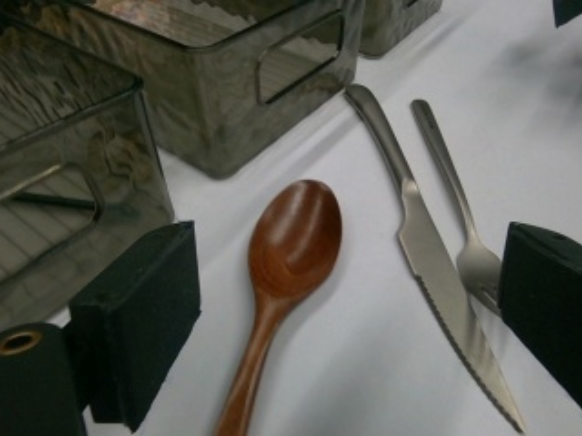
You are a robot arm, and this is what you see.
[INFO] point 71,115 camera distance (cm): 14.0
[INFO] the spoon at 293,240 camera distance (cm): 18.1
[INFO] point 68,57 camera distance (cm): 17.9
[INFO] point 219,387 camera distance (cm): 15.4
